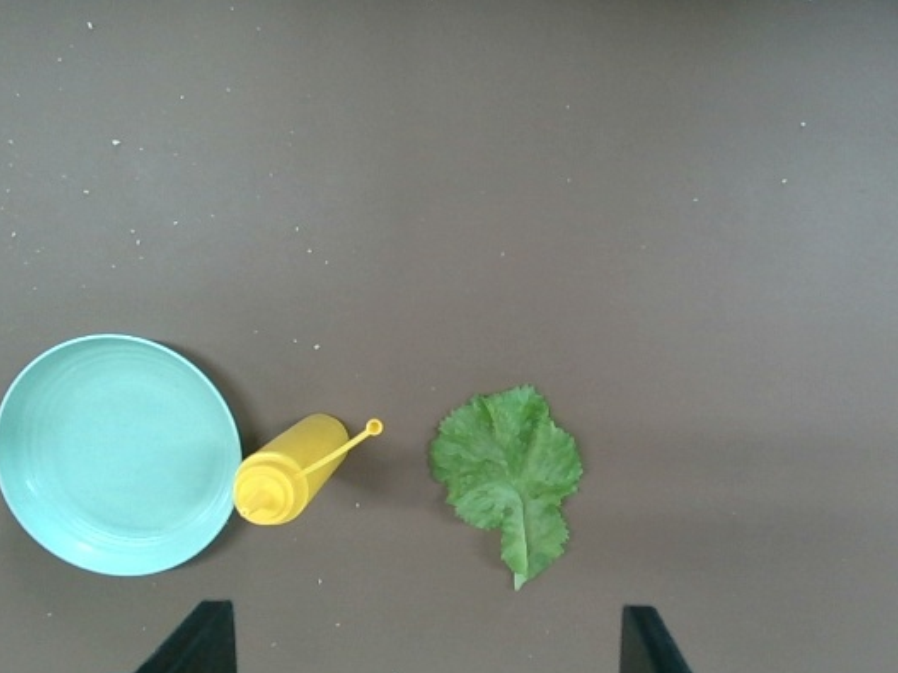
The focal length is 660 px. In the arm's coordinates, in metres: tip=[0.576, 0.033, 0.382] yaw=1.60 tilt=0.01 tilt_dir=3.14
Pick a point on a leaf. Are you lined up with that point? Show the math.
Leaf: at (505, 462)
Going straight down, the gripper lands at: (460, 406)
Error right in the image ~ 0.036 m
Error up in the image ~ -0.046 m
Image right, in the arm's axes = (cos(yaw), sin(yaw)) = (cos(1.60), sin(1.60)) = (-0.029, 1.000)
Image up, in the arm's axes = (-sin(yaw), cos(yaw)) = (-1.000, -0.029)
Move = error right * image right + error up * image up = 0.036 * (-0.029, 1.000) + (-0.046) * (-1.000, -0.029) = (0.045, 0.037) m
Target = tip + move = (0.576, 0.033) + (0.045, 0.037) = (0.621, 0.070) m
Length of the move = sqrt(0.045**2 + 0.037**2) = 0.058 m
Lined up (within 0.02 m)? 0.058 >= 0.02, so no
